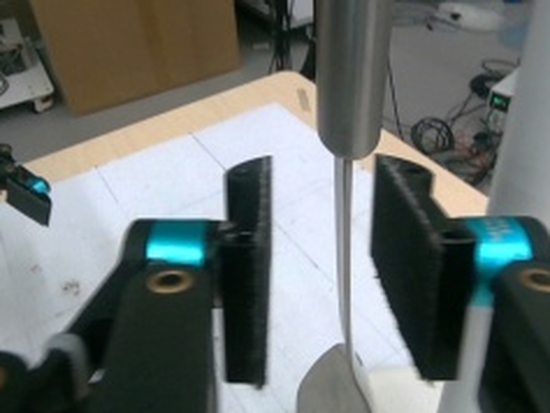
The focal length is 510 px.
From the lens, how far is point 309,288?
0.462 metres

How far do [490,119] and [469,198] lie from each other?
1.325 m

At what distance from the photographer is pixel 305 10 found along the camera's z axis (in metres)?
2.201

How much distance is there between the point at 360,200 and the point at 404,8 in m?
2.484

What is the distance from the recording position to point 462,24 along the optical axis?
2495mm

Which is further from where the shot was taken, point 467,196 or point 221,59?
point 221,59

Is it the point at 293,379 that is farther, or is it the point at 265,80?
the point at 265,80

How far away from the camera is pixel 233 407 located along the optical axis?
38.3cm

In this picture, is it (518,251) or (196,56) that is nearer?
(518,251)

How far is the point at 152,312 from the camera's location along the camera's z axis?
6.1 centimetres

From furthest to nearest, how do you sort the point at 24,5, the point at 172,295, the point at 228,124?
the point at 24,5
the point at 228,124
the point at 172,295

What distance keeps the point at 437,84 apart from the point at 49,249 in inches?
74.09

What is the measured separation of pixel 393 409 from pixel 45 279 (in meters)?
0.340

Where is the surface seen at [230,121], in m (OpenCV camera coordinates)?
(-0.060, -0.116, 0.683)

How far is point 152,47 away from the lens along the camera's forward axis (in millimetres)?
1962

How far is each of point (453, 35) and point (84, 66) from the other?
1700 mm

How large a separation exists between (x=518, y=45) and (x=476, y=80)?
1.450ft

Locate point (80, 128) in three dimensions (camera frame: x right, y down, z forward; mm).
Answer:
(-740, -296, 1893)

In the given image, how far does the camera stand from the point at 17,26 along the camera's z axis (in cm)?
217.3

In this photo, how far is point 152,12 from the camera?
6.186 feet

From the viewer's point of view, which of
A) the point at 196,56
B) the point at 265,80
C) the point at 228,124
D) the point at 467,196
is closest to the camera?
the point at 467,196

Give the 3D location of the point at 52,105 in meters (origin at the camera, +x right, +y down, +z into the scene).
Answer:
(-0.916, -0.417, 2.044)

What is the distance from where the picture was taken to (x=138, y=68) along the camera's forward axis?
6.502 ft
